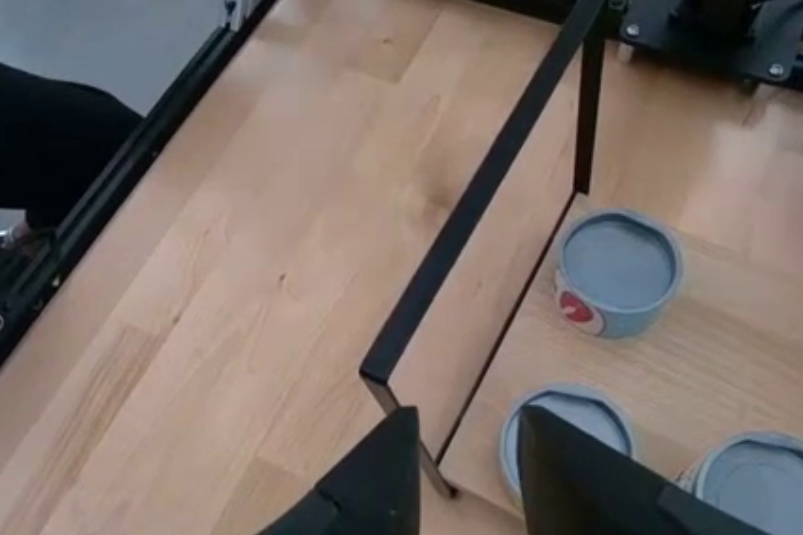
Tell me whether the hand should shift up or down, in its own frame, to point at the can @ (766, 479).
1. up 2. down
2.
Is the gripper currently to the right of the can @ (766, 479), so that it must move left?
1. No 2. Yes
1.
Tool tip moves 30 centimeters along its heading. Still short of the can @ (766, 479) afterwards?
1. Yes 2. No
2.
